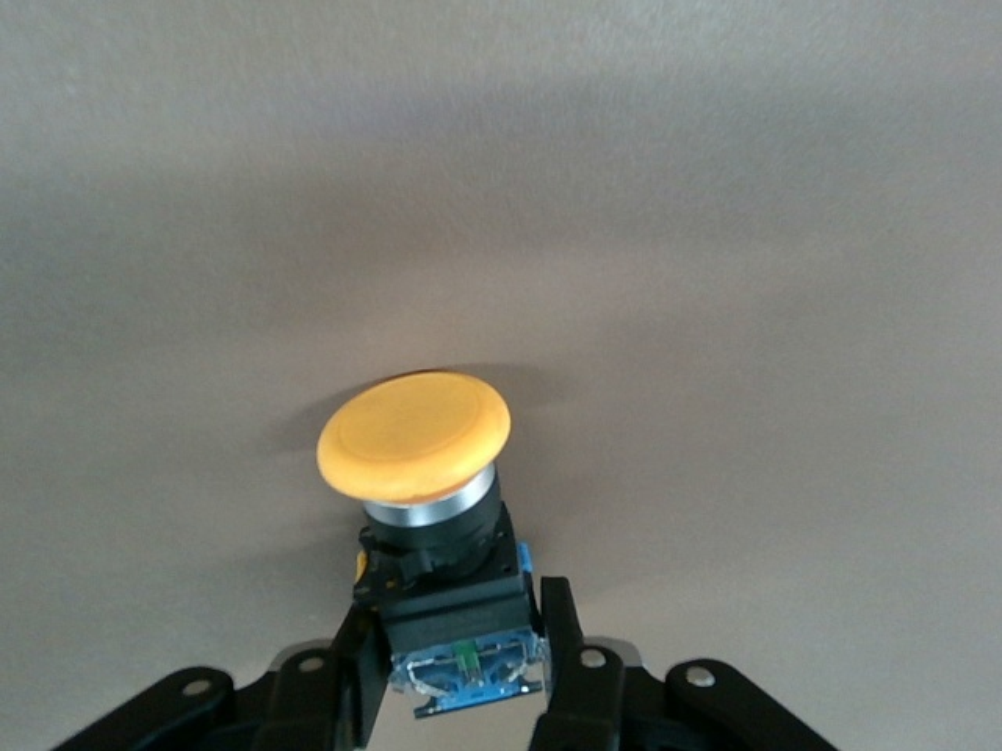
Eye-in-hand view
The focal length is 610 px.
I'm curious how wide the yellow button is. Report lengths in cm. No need to be exact. Answer: 4 cm.
